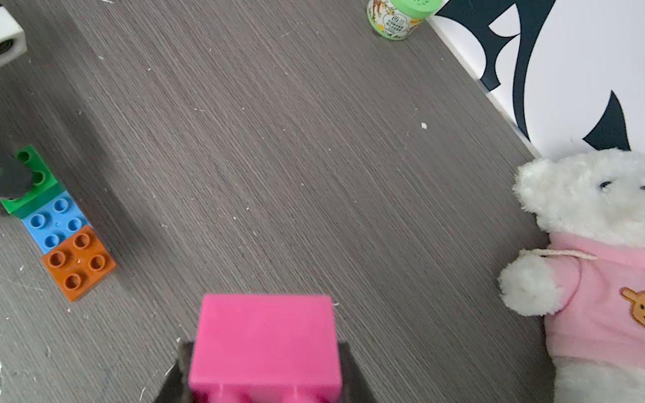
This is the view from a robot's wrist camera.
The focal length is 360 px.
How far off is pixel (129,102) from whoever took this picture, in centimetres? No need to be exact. 29
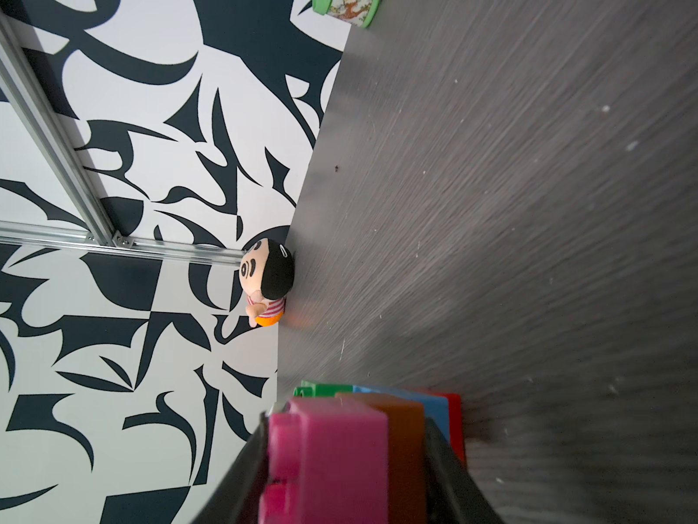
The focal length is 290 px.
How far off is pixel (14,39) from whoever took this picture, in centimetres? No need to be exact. 37
